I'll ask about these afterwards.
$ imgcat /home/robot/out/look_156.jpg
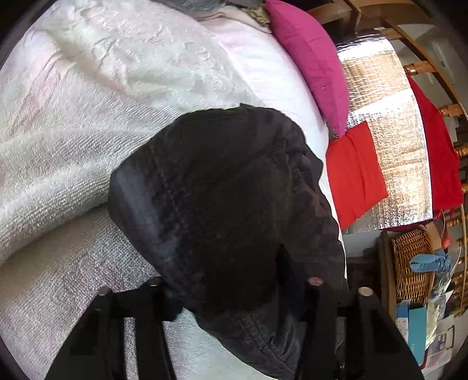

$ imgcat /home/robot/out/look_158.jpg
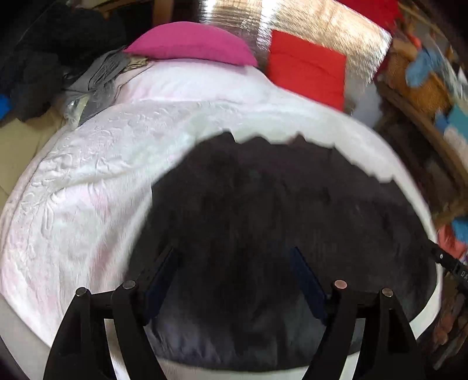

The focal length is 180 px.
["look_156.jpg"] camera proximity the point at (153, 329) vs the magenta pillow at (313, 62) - The point at (153, 329)
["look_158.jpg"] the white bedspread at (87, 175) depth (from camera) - 9.1 inches
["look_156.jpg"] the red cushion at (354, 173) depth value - 24.3 inches
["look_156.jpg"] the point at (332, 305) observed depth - 2.2 inches
